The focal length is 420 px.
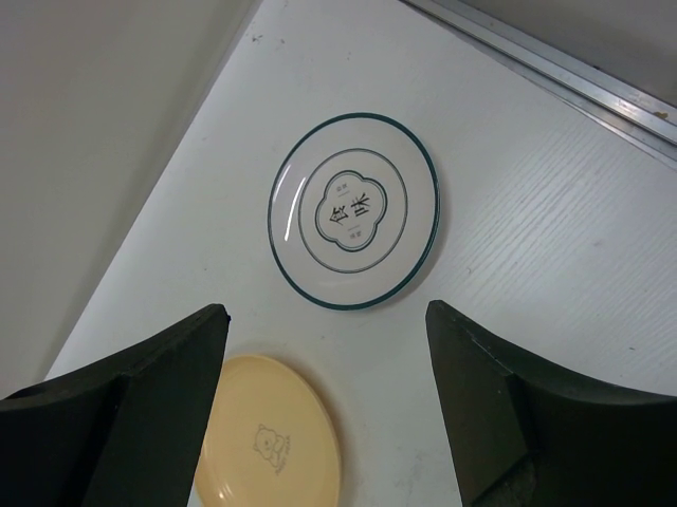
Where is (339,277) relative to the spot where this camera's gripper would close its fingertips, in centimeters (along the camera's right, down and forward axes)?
(0.4, 0.0, 24.9)

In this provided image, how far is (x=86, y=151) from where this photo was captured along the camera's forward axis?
49.1cm

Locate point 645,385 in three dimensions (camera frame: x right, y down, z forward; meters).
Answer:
(0.202, 0.085, 0.274)

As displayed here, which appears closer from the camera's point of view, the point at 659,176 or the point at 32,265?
the point at 659,176

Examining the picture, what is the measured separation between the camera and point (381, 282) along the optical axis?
373 millimetres

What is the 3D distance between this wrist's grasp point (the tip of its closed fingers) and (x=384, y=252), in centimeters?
22.9

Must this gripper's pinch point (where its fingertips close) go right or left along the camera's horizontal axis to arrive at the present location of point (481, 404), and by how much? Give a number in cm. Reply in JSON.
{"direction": "right", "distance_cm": 3.6}

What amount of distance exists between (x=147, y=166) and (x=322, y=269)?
0.314 metres

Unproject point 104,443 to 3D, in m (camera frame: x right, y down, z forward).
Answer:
(-0.042, 0.033, 0.073)

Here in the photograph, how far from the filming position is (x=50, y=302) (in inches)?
23.79

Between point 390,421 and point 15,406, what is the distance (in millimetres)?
341

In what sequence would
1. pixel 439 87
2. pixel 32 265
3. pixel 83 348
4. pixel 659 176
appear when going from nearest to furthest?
1. pixel 659 176
2. pixel 439 87
3. pixel 32 265
4. pixel 83 348

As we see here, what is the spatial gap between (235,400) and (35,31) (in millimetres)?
410

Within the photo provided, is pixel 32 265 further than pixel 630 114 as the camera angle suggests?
Yes

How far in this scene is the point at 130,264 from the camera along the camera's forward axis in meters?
0.580

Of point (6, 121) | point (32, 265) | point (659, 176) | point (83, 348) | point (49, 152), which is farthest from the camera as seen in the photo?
point (83, 348)

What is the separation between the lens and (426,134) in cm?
36.4

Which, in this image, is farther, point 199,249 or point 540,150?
point 199,249

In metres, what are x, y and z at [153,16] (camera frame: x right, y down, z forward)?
(-0.199, -0.257, 0.441)

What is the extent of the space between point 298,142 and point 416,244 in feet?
0.526

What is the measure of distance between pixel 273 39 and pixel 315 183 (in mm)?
186

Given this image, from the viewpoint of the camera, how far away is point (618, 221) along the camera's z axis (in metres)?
0.288

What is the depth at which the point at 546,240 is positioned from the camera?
31.0 cm

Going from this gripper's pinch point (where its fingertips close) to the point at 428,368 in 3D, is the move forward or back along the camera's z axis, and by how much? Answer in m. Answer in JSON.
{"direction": "forward", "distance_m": 0.202}

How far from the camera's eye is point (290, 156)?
42.5 centimetres

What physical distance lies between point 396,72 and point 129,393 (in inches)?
14.67

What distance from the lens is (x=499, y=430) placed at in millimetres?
82
